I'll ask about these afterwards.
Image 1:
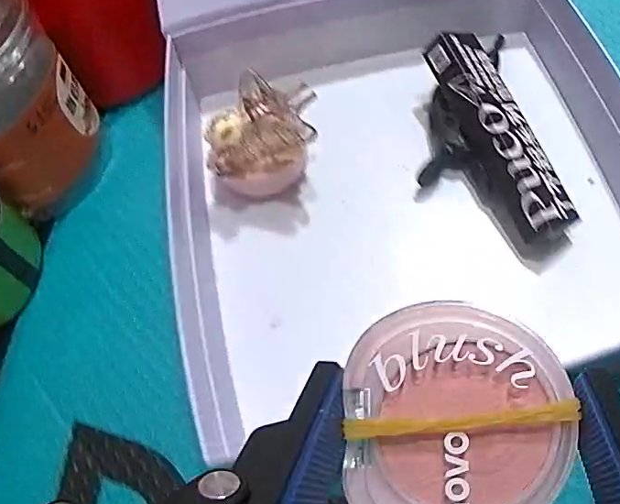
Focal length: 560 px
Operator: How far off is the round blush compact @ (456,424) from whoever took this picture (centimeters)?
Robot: Around 10.8 cm
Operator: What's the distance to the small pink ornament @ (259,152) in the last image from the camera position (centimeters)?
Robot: Around 27.1 cm
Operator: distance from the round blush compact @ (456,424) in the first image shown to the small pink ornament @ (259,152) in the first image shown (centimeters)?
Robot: Around 19.0 cm
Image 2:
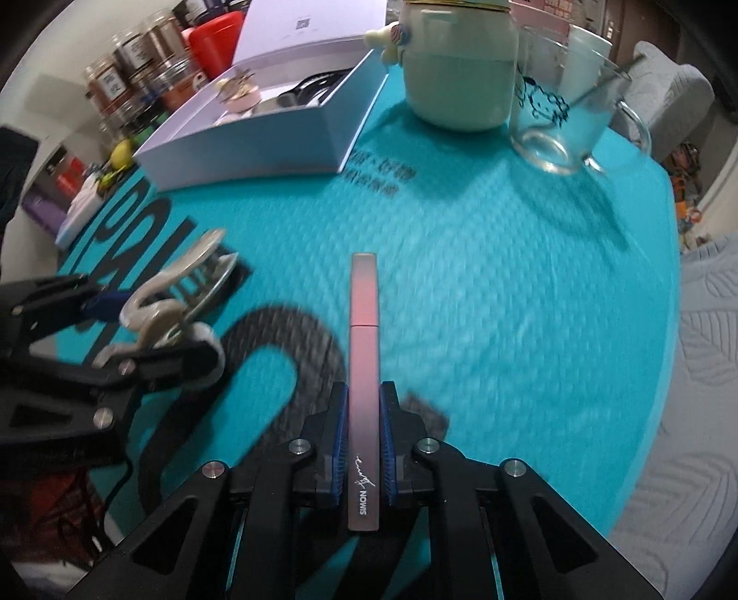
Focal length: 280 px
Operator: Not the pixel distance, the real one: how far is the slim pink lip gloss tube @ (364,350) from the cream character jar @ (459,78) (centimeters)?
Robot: Around 19.9 cm
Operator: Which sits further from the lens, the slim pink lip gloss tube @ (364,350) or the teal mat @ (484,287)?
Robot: The teal mat
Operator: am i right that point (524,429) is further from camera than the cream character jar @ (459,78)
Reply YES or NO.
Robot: NO
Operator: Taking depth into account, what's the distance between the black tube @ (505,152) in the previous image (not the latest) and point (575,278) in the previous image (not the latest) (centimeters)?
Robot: Around 7.2 cm
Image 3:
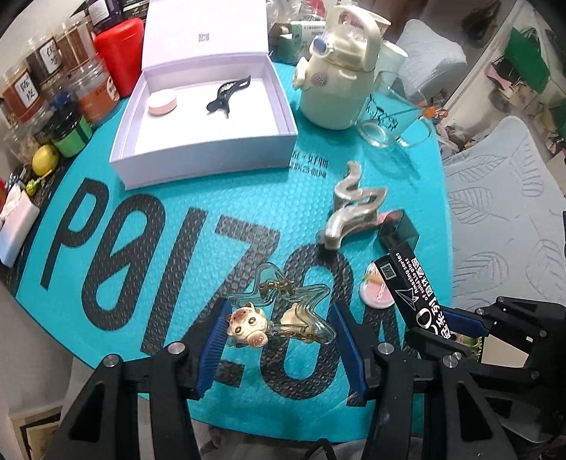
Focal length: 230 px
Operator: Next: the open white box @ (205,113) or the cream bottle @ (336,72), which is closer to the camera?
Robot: The cream bottle
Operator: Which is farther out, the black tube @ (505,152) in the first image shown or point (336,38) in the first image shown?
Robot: Point (336,38) in the first image shown
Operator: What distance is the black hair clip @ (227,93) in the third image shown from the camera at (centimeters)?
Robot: Around 31.4 cm
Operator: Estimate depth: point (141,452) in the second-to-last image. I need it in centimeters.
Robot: Around 12.8 cm
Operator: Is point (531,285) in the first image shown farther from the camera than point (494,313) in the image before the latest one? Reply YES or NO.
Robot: YES
